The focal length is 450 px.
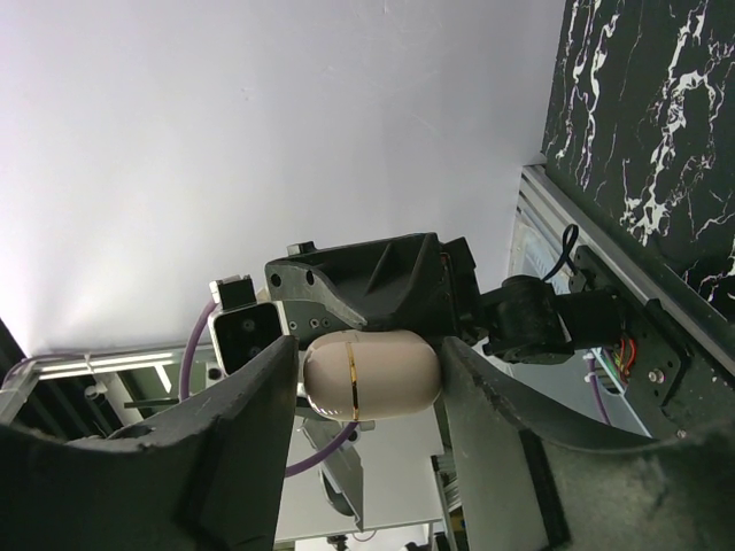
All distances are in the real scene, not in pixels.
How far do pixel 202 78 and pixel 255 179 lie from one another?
6.09 inches

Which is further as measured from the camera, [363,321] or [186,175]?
[186,175]

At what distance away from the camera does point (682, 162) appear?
1.244 feet

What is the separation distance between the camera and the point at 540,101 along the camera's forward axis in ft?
2.111

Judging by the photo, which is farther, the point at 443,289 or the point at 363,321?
the point at 443,289

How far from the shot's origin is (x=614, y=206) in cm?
48.4

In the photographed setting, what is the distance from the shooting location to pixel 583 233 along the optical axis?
21.40 inches

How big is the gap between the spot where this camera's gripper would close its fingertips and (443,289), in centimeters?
9.4

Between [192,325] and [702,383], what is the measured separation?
785 mm

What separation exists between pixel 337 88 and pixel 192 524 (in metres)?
0.628

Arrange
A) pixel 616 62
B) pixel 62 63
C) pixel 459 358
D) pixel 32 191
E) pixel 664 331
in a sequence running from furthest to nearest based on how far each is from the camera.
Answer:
pixel 32 191, pixel 62 63, pixel 616 62, pixel 664 331, pixel 459 358

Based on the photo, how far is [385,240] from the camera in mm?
234

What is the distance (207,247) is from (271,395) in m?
0.702

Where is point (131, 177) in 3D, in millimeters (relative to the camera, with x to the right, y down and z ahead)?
(-360, -154, 667)

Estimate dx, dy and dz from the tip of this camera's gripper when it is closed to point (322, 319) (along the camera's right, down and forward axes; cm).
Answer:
(-2.7, 0.3, 11.1)

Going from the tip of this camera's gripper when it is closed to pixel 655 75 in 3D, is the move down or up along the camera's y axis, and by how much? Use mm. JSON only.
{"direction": "up", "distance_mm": 204}

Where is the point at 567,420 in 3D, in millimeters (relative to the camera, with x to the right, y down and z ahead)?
(32, 23, 74)

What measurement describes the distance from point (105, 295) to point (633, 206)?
2.701 ft

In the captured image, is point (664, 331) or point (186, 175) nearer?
point (664, 331)

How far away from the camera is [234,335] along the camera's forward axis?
0.926 ft

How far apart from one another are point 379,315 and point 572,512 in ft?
0.367

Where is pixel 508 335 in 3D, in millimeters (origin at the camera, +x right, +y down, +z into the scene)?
(135, 55, 447)

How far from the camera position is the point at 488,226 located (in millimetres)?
773

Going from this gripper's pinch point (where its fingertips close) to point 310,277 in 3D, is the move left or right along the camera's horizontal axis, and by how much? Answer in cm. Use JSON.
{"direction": "left", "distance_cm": 3.0}

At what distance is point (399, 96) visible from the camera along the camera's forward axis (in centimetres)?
62.8

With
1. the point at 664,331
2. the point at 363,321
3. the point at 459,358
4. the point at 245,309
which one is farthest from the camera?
the point at 664,331

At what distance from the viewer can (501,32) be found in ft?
1.922
